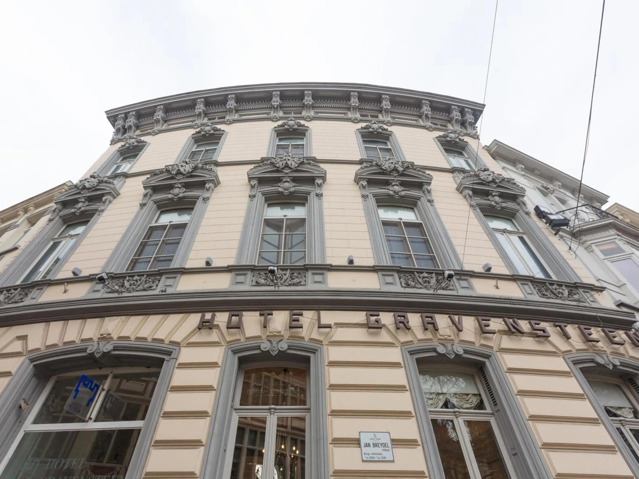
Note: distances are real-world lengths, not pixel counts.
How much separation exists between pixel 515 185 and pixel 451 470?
9.39 meters

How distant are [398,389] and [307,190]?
636 cm

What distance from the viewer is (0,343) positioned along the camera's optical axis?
23.2 ft

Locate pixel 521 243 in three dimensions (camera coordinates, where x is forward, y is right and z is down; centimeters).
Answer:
(1003, 610, 13)

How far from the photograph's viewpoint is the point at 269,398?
20.0 ft

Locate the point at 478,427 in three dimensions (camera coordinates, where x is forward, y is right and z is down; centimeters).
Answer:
(605, 290, 342)

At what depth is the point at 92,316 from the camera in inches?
283

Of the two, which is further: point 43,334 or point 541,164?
point 541,164

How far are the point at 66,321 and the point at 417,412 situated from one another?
24.6 feet

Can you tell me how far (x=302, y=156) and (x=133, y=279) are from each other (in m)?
7.06

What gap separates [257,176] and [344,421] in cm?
764

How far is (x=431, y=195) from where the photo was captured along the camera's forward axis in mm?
10722

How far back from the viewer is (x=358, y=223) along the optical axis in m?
9.32

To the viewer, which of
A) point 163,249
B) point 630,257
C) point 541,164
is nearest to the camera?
point 163,249

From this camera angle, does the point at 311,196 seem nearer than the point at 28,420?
No

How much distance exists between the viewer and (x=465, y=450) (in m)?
5.68

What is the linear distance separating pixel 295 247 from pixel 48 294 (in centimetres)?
614

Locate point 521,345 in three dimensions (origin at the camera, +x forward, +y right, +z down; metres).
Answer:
(6.83, 4.14, 2.18)

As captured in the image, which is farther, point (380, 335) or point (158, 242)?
point (158, 242)

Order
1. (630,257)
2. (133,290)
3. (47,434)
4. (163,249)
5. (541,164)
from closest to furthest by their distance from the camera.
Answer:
(47,434)
(133,290)
(163,249)
(630,257)
(541,164)

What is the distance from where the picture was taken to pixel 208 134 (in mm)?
14119

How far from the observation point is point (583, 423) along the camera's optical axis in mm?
5818

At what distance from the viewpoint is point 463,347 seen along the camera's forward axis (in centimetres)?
665
